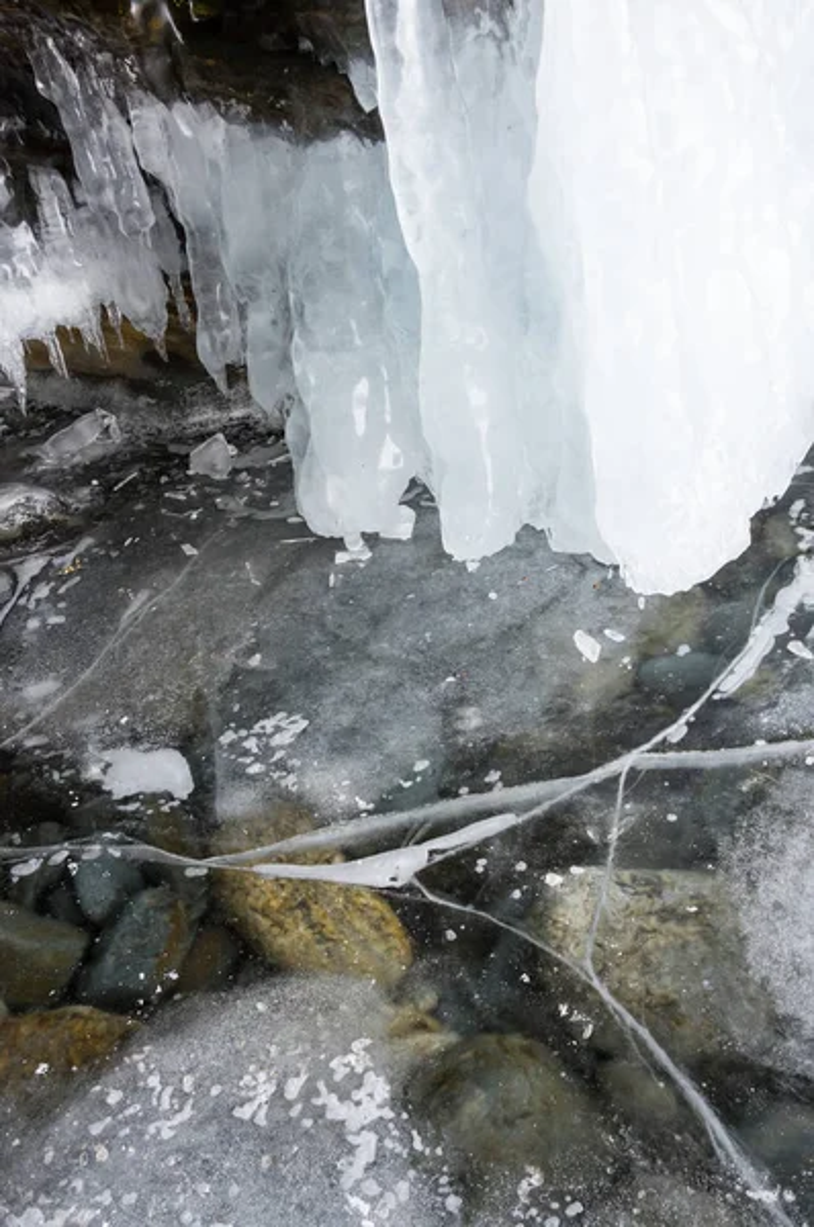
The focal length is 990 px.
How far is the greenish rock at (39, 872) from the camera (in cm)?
251.4
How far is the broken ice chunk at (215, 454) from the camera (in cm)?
421.5
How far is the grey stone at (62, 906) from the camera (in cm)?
244.1
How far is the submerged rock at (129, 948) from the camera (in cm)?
229.7
